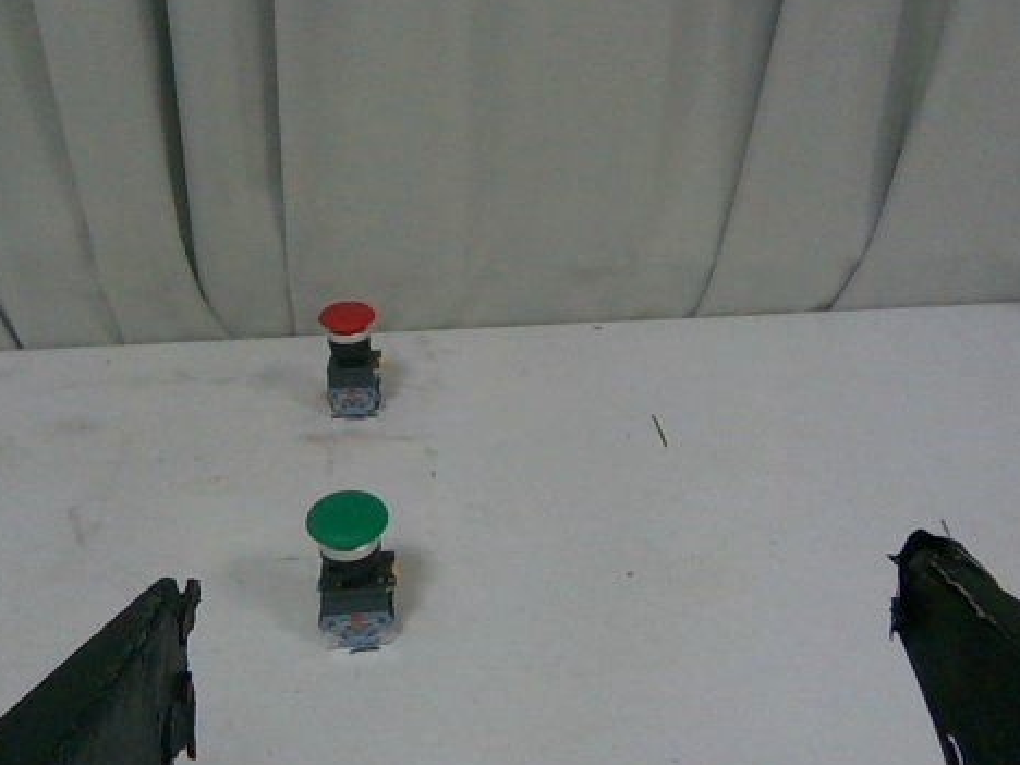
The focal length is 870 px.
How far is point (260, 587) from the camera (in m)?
0.47
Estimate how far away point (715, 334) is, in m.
0.70
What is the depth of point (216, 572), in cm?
48.6
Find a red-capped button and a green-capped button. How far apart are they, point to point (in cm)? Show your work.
Red-capped button: pixel (347, 317), depth ≈ 58.7 cm
Green-capped button: pixel (347, 519), depth ≈ 40.4 cm
Gap across the image ≈ 11.1 cm
Depth gap = 58.7 - 40.4 = 18.3 cm
Total distance = √(gap across the image² + depth gap²) = √(11.1² + 18.3²) = 21.4 cm
